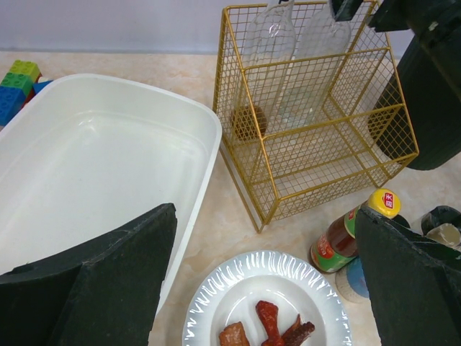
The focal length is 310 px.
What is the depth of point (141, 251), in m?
0.109
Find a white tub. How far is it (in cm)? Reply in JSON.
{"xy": [103, 153], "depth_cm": 50.3}
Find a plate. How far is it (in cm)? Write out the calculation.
Location: (262, 275)
Endpoints: (193, 298), (339, 298)
Size in the image = 339 - 193 = 146 px
Real size ~ 19.1 cm
Distance = focal length * real size / size in the image = 310 * 19.1 / 146 = 40.6 cm
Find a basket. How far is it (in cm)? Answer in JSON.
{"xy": [298, 165], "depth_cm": 57.3}
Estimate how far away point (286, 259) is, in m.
0.429
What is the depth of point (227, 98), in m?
0.477
